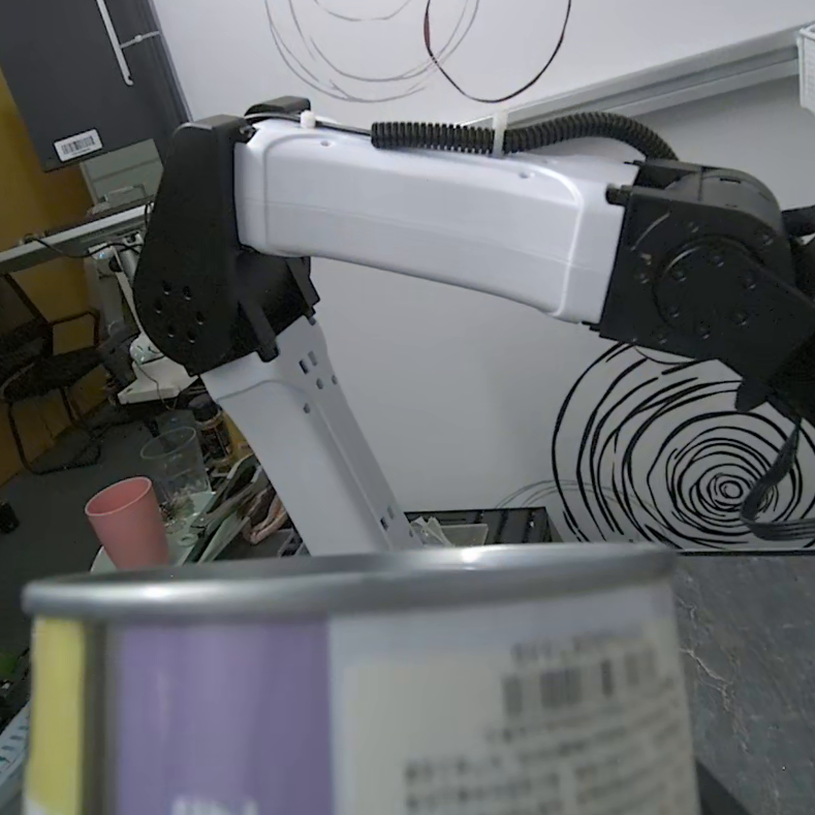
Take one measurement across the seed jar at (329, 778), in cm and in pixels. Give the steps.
True span ~ 6.5 cm
Opposite edges: (24, 778), (696, 778)
Apparent span = 696 - 24 = 672 px
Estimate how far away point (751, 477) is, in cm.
67.3
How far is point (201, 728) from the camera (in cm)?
5.7
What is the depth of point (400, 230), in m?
0.303
